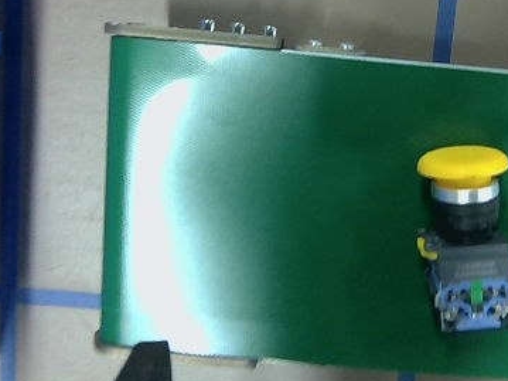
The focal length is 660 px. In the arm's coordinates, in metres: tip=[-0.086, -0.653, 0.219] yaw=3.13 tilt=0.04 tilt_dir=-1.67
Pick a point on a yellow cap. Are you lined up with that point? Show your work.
Yellow cap: at (469, 166)
Going straight down, the gripper lands at: (354, 215)
Error right in the picture: about 0.052 m
Error up in the picture: about 0.025 m
Picture right, in the arm's axes = (cos(yaw), sin(yaw)) = (cos(3.13), sin(3.13)) = (-1.000, 0.012)
Picture up, in the arm's axes = (-sin(yaw), cos(yaw)) = (-0.012, -1.000)
Move = error right * picture right + error up * picture up = 0.052 * (-1.000, 0.012) + 0.025 * (-0.012, -1.000) = (-0.052, -0.024) m
New position = tip + move = (-0.086, -0.653) + (-0.052, -0.024) = (-0.138, -0.677) m
Distance to move = sqrt((-0.052)^2 + (-0.024)^2) = 0.057 m
Lined up (within 0.02 m)? 0.057 >= 0.02, so no
